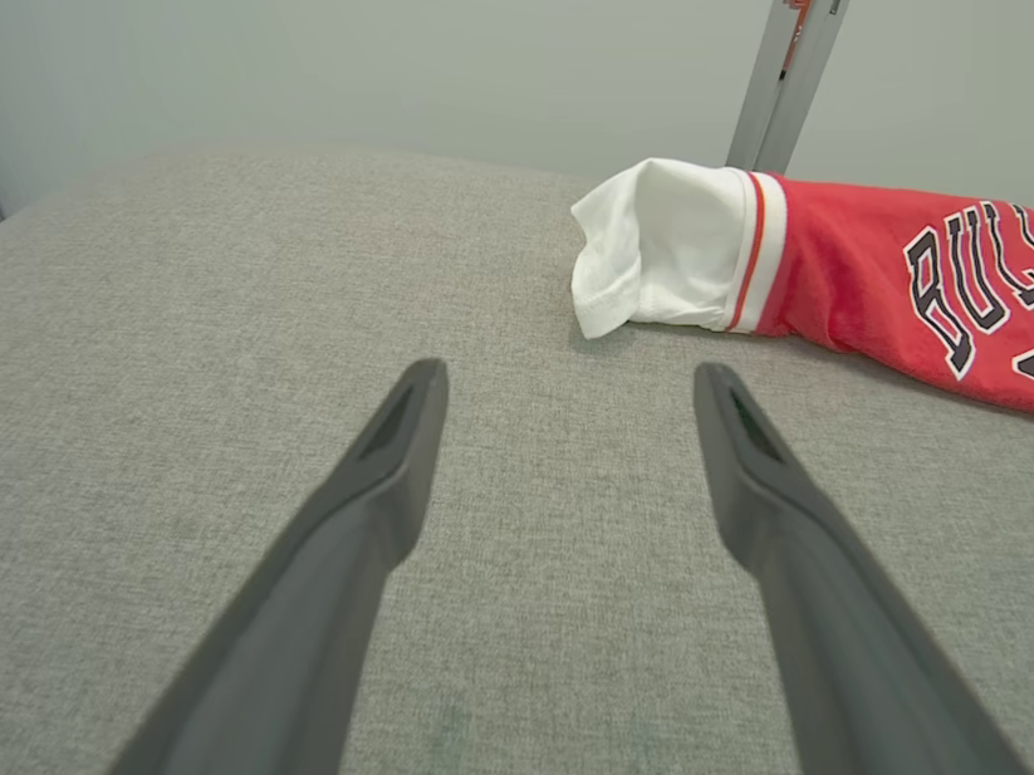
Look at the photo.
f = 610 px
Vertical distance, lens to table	17.8 cm.
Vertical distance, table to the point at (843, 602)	11.9 cm.
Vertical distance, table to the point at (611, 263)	3.8 cm.
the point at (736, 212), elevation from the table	6.0 cm.
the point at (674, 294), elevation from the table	1.7 cm.
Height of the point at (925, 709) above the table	12.1 cm.
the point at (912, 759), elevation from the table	12.0 cm.
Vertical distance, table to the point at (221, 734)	11.3 cm.
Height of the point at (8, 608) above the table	0.0 cm.
